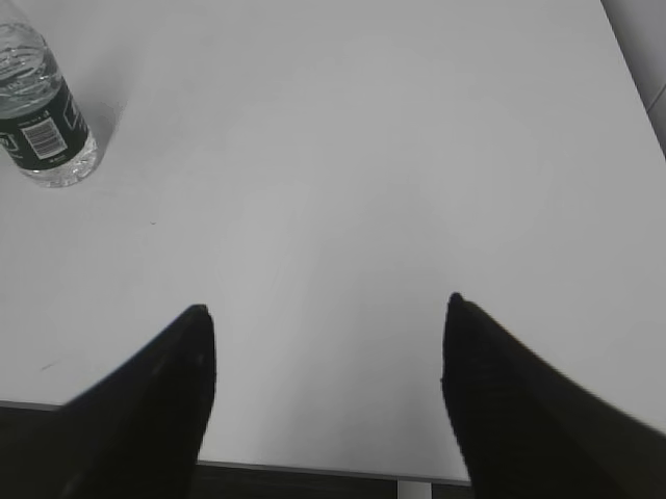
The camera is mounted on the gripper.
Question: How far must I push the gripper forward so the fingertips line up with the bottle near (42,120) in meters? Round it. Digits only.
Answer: 0.26

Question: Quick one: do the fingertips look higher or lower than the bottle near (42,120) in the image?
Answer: lower

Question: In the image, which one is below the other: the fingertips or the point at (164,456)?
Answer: the point at (164,456)

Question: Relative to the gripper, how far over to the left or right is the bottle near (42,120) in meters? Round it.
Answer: 0.20 to the left

